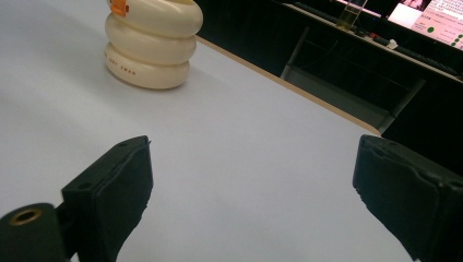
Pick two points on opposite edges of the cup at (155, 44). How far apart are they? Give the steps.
Real span ≈ 10.0 cm
Edges: (107, 44), (196, 44)
Span in pixels = 196 − 107 = 89 px
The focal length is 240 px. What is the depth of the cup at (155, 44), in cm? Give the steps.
Distance = focal length × real span ÷ span in pixels = 240 × 10.0 ÷ 89 = 27.0 cm
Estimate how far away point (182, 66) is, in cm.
29.1
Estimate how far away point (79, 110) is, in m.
0.216
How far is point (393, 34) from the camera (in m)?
1.392
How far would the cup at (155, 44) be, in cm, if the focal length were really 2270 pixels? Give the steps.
Distance = focal length × real span ÷ span in pixels = 2270 × 10.0 ÷ 89 = 255.1 cm
